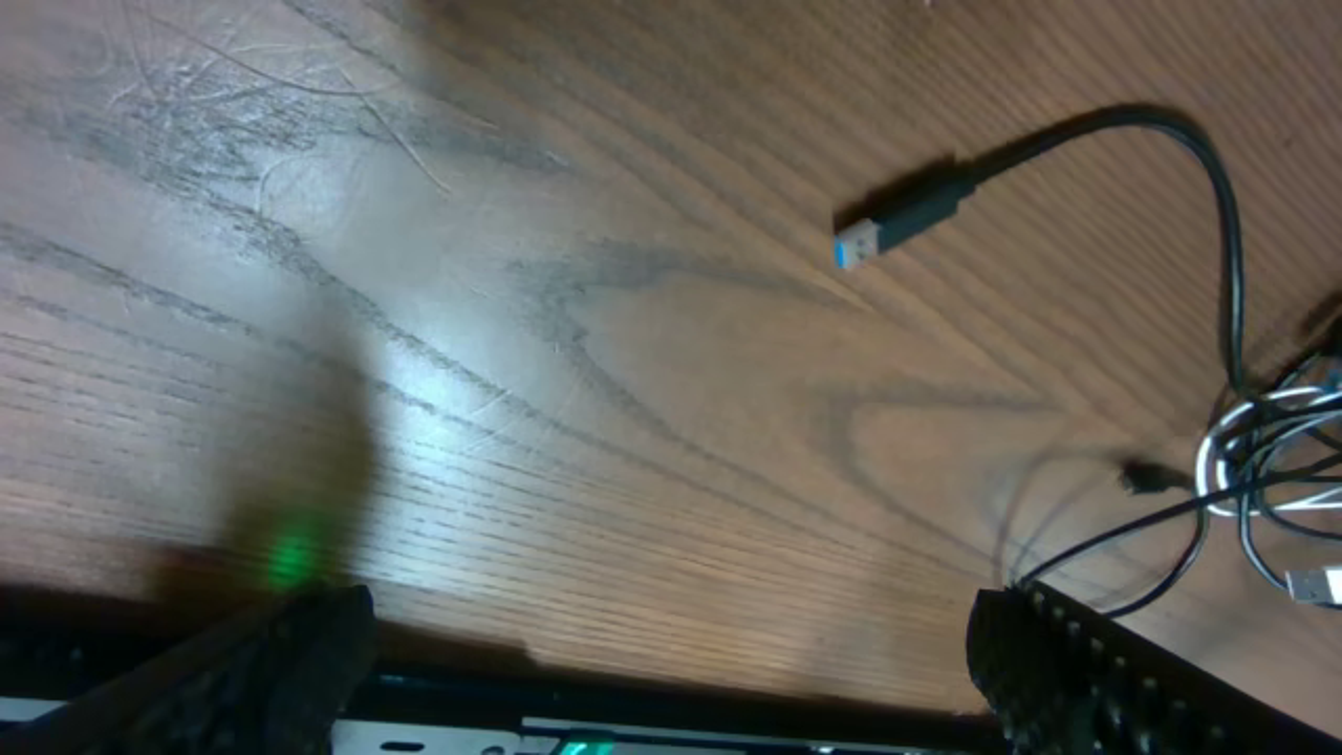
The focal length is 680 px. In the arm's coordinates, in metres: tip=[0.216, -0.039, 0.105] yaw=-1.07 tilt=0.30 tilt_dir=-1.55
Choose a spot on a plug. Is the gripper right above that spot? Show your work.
Plug: pixel (892, 227)
Spot straight below the gripper: (563, 272)
Gap right in the picture ~ 0.097 m
Gap up in the picture ~ 0.006 m
Picture right, in the arm's axes = (cos(yaw), sin(yaw)) = (cos(-1.07), sin(-1.07)) = (0.480, -0.877)
Picture up, in the arm's axes = (-sin(yaw), cos(yaw)) = (0.877, 0.480)
Move = gap right * picture right + gap up * picture up = 0.097 * (0.480, -0.877) + 0.006 * (0.877, 0.480) = (0.052, -0.082) m
Goal = tip + move = (0.216, -0.039) + (0.052, -0.082) = (0.268, -0.121) m
Distance to move = sqrt(0.052**2 + (-0.082)**2) = 0.097 m
Lined up (within 0.02 m)? 0.097 >= 0.02, so no
